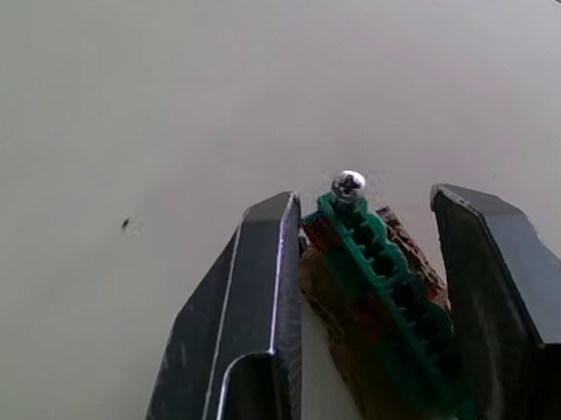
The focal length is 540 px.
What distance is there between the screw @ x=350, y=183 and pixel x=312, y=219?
0.011 m
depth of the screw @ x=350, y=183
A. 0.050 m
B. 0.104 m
B.
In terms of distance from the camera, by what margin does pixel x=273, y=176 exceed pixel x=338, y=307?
0.021 m
